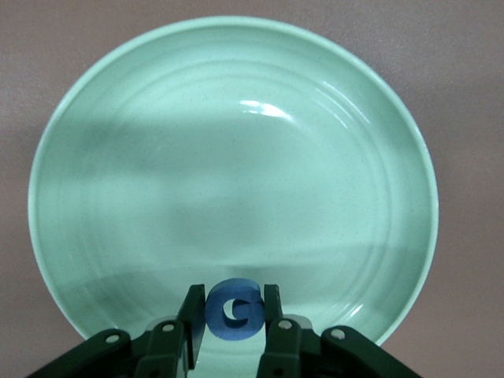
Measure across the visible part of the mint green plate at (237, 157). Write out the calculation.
Physical span ≈ 18.6 cm
Opposite edges: (30, 174), (436, 184)
Span in pixels = sqrt((436 - 30)^2 + (184 - 174)^2) = 406 px
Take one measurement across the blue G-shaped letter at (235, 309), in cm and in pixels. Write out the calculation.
Physical span ≈ 3.0 cm
Opposite edges: (235, 278), (235, 340)
Span in pixels = 340 - 278 = 62 px
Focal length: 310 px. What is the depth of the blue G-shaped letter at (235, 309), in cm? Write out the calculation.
Distance from the camera = focal length * physical span / span in pixels = 310 * 3.0 / 62 = 15.0 cm
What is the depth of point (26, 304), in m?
0.189
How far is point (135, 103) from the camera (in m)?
0.151
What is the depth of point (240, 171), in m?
0.162
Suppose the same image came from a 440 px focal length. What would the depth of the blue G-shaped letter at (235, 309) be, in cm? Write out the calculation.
Distance from the camera = focal length * physical span / span in pixels = 440 * 3.0 / 62 = 21.3 cm
